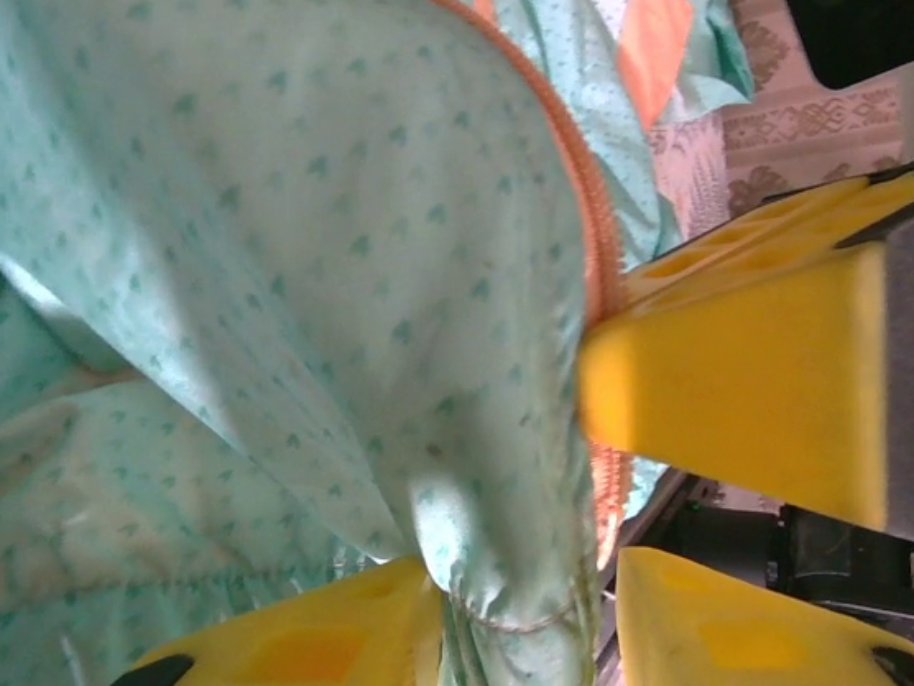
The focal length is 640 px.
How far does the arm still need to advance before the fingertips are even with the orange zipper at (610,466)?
0.5 centimeters
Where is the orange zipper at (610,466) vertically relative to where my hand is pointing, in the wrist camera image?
up by 1.7 centimeters
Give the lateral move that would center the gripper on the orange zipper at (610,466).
right by 1.1 centimeters
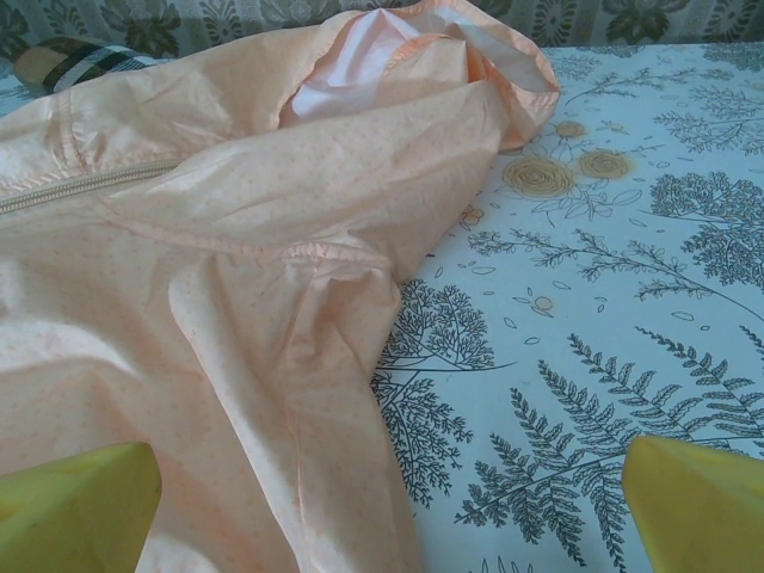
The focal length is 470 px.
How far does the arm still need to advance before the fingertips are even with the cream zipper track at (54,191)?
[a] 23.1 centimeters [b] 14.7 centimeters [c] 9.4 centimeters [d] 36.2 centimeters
b
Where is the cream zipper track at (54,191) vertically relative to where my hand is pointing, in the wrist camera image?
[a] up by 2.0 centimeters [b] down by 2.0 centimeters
a
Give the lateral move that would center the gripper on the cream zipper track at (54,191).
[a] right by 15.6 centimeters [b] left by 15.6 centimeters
b
